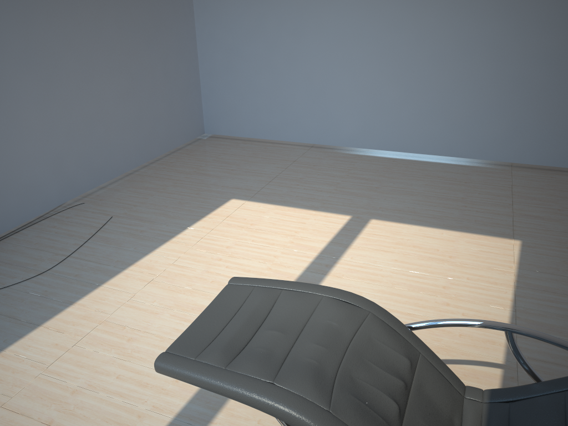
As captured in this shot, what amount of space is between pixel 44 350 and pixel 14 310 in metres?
0.54

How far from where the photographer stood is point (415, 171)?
17.9 feet

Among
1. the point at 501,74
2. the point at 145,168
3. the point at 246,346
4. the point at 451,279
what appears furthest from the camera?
the point at 145,168

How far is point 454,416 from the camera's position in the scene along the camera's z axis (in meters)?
1.89

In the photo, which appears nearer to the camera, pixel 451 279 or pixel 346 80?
pixel 451 279

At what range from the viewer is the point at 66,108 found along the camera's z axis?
4.60 m

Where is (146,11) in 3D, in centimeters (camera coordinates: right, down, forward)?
(-152, -223, 545)

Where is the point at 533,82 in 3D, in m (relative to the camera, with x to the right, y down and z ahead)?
(2.61, -1.37, 5.15)

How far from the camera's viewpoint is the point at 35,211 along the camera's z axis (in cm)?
444

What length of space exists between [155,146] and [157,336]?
11.3 ft

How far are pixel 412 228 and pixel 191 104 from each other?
366cm

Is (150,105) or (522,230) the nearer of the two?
(522,230)

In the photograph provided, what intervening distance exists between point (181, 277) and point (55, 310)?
2.75 ft

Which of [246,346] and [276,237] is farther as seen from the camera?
[276,237]

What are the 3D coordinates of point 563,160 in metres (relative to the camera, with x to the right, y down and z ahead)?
(3.03, -0.57, 5.33)

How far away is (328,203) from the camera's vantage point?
15.4ft

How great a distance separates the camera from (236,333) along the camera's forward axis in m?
1.86

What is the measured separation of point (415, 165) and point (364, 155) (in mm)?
660

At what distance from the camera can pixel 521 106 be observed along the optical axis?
5278mm

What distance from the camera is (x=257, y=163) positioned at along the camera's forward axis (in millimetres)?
5833

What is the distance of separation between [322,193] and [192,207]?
4.23 feet

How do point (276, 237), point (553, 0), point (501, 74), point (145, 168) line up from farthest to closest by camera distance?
point (145, 168) > point (501, 74) > point (553, 0) > point (276, 237)

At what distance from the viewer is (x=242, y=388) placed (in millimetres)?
1568
